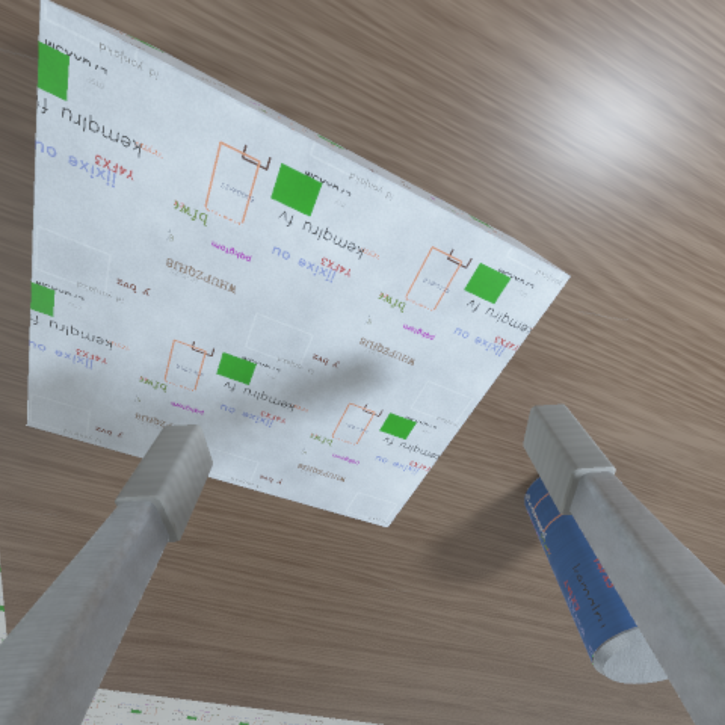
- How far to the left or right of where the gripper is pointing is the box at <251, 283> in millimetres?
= 45 to the left
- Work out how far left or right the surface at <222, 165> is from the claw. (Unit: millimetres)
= 48 to the left
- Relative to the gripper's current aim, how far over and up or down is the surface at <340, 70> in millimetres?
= 7 to the left, then 105 up
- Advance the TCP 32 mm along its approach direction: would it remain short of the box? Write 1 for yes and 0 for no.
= 1
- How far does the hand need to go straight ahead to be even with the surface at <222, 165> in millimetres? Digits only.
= 64
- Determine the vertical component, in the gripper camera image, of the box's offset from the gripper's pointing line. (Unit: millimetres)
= 28 up
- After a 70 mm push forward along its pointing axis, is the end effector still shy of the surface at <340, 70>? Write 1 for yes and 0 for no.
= 1
